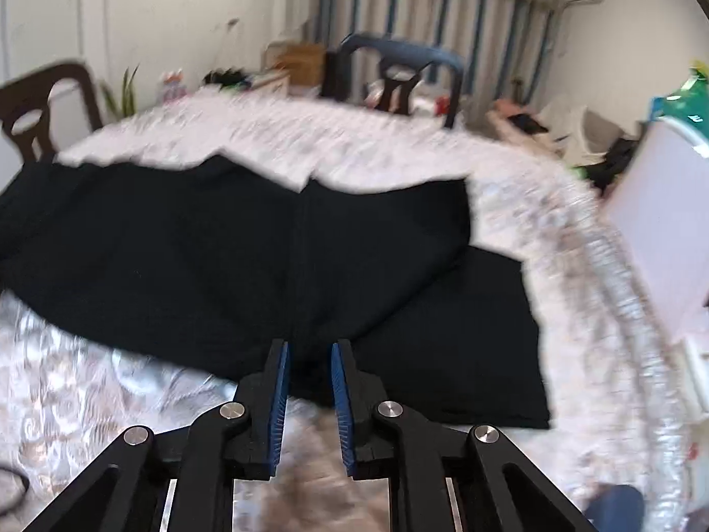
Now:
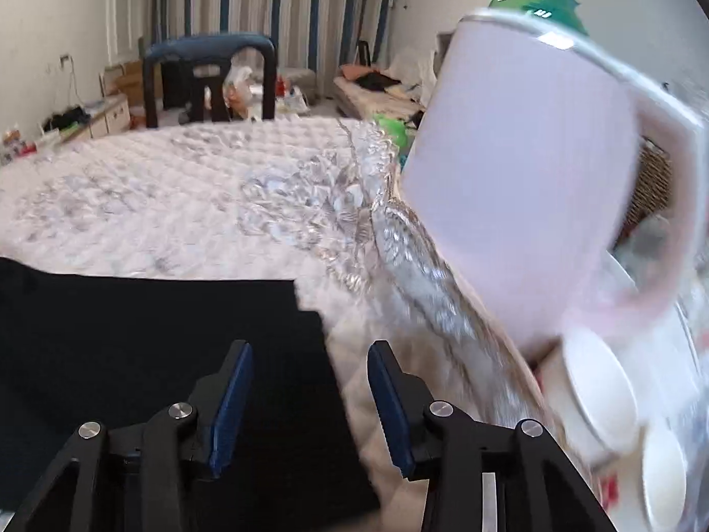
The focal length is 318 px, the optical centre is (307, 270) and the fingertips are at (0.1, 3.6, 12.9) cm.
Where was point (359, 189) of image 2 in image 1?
[562, 214]
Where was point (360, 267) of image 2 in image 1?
[561, 267]
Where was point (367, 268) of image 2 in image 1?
[566, 269]
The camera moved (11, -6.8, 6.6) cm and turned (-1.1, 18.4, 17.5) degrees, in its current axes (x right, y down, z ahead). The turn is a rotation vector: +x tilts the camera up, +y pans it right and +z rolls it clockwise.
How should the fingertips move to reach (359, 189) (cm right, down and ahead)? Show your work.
Same point in image 1: (562, 214)
Lens distortion: too large to triangulate
Depth ≈ 26.4 cm
Right of the camera ≈ 4.5 cm
Down from the camera ≈ -7.0 cm
From the fingertips = (right, down, depth) − fingertips = (4.5, -7.0, 26.4) − (0.1, 3.6, 12.9) = (4.4, -10.6, 13.5) cm
Between the fingers? no
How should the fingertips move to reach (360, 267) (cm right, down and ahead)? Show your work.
Same point in image 1: (561, 267)
Lens distortion: too large to triangulate
Depth ≈ 23.9 cm
Right of the camera = (x − centre x) × depth / focal length = (360 − 307) × 23.9 / 318 = 4.0 cm
Down from the camera = (y − centre y) × depth / focal length = (267 − 270) × 23.9 / 318 = -0.2 cm
From the fingertips = (right, down, depth) − fingertips = (4.0, -0.2, 23.9) − (0.1, 3.6, 12.9) = (3.9, -3.8, 11.0) cm
Between the fingers? no
